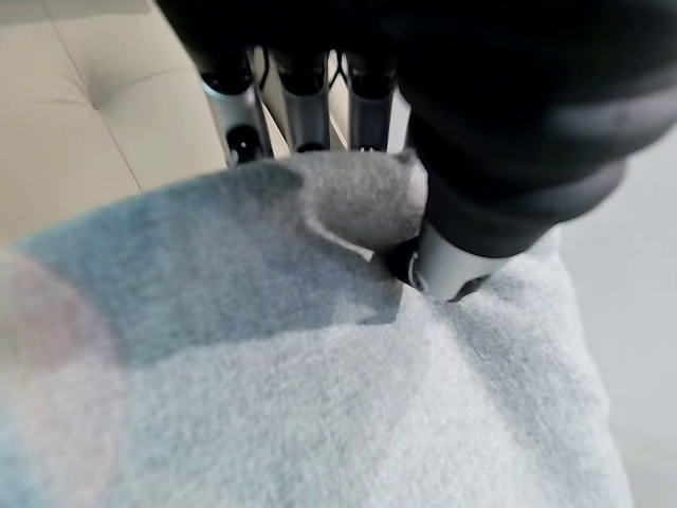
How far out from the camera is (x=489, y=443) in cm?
12.2

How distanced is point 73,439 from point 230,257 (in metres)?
0.070

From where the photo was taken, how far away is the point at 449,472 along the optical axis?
4.70 inches

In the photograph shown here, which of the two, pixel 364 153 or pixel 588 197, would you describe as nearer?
pixel 588 197

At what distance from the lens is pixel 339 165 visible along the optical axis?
124 mm

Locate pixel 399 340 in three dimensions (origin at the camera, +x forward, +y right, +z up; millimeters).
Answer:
(127, 20, -26)

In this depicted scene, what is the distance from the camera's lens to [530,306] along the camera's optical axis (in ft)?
0.405

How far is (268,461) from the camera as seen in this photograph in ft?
0.349

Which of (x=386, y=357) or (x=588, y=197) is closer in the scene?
(x=588, y=197)

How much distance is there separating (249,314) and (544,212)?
3.66 inches

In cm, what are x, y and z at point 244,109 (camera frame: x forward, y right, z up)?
(11.1, -3.4, 5.5)

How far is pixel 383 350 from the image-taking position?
124mm

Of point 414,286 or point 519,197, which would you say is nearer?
point 519,197

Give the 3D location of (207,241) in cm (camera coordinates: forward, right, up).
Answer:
(11.7, -4.9, 1.1)

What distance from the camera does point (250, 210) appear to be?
12.1 cm

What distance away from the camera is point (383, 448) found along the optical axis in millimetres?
116

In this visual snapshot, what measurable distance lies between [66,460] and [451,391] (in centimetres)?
12.5

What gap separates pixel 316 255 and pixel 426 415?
0.072 m

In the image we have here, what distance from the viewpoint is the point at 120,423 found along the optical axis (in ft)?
0.329

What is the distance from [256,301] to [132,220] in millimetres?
50
